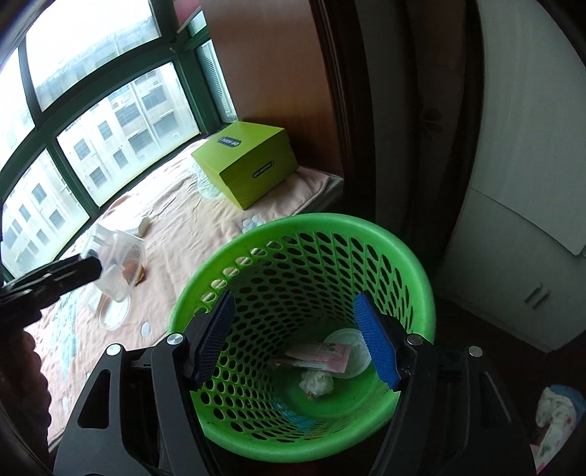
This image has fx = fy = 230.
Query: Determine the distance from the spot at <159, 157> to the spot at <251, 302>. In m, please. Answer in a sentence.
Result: The straight-line distance between the spot at <159, 157> and the spot at <251, 302> is 0.820m.
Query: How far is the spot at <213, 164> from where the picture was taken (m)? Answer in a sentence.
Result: The depth of the spot at <213, 164> is 0.361m.
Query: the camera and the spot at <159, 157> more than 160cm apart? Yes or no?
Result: no
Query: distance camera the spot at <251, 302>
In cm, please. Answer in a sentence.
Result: Relative to the camera, the spot at <251, 302> sits at a depth of 32.3cm.
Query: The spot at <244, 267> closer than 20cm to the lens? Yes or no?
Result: no
